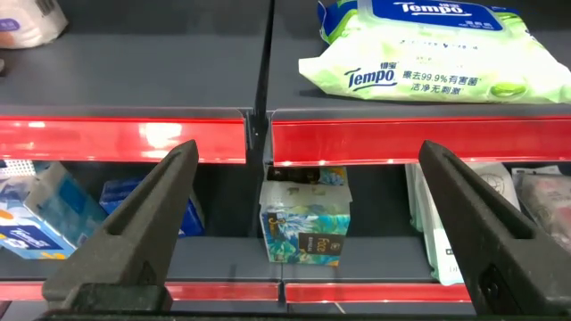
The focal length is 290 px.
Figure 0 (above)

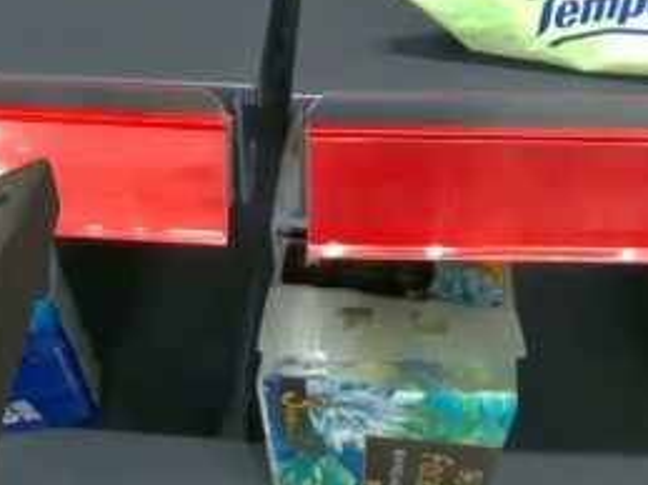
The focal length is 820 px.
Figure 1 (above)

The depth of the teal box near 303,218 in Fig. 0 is 17.2 inches.
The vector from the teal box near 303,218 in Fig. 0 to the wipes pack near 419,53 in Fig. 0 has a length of 11.3 inches.
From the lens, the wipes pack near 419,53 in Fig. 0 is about 8.4 inches away.
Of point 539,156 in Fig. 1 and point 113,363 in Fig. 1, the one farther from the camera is point 113,363 in Fig. 1.
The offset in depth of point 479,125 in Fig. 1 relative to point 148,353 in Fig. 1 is -16.9 inches.
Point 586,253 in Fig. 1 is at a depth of 9.5 inches.
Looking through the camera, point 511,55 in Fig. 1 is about 9.5 inches away.
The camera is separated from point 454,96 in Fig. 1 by 9.2 inches.
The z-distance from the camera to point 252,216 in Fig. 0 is 25.6 inches.
